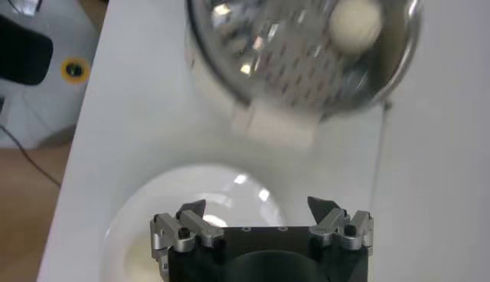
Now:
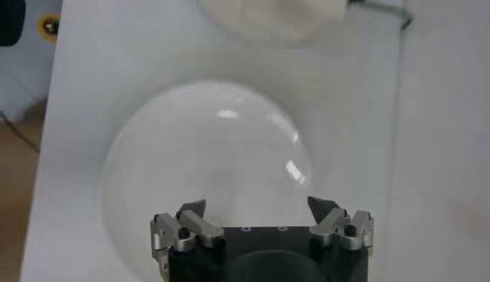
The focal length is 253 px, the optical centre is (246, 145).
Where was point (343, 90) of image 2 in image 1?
[325, 169]
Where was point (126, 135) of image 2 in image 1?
[126, 211]
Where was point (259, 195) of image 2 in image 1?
hidden
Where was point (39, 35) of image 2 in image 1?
[62, 76]
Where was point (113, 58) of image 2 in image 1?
[122, 141]
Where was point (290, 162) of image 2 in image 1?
hidden
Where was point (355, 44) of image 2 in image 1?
[339, 127]
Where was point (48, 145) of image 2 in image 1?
[59, 216]
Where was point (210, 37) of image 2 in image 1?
[208, 123]
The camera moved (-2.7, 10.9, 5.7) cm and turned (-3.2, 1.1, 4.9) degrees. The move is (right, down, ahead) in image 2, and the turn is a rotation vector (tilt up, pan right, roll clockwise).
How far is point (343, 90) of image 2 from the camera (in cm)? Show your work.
Same point in image 1: (325, 169)
Lens distortion: small
With the camera's turn undone = (325, 169) rotated by (3.2, -1.1, -4.9) degrees = (321, 148)
Shift in y = 148 - 90 = 58 px
Pixels from centre = 148 - 145 = 3 px
Depth = (focal length * move down - pixels from centre * move ahead) / shift = (253 * 10.9 - 3 * 5.7) / 58 = (2757.7 - 17.1) / 58 = 2740.6 / 58 = 47.3 cm
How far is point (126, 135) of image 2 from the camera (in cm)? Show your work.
Same point in image 1: (126, 211)
Lens distortion: small
With the camera's turn undone = (126, 211) rotated by (3.2, -1.1, -4.9) degrees = (127, 207)
Shift in y = 207 - 135 = 72 px
Pixels from centre = 207 - 145 = 62 px
Depth = (focal length * move down - pixels from centre * move ahead) / shift = (253 * 10.9 - 62 * 5.7) / 72 = (2757.7 - 353.4) / 72 = 2404.3 / 72 = 33.4 cm
